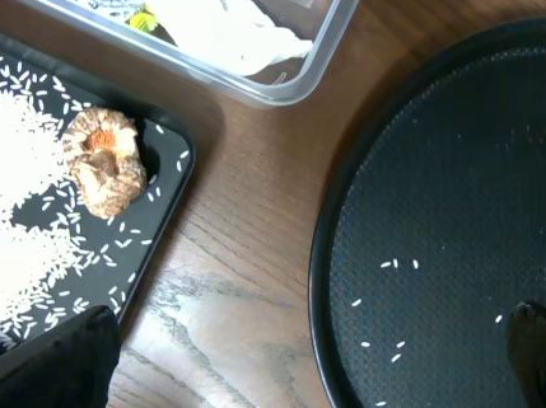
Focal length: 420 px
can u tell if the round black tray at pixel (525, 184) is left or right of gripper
right
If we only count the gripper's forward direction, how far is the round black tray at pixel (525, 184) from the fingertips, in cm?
19.0 cm
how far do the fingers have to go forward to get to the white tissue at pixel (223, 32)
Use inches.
7.4 in
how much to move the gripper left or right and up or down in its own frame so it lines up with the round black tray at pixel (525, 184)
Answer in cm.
14.9 cm right and 5.9 cm down
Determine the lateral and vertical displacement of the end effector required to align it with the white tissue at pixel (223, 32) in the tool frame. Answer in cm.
5.4 cm left and 4.3 cm up
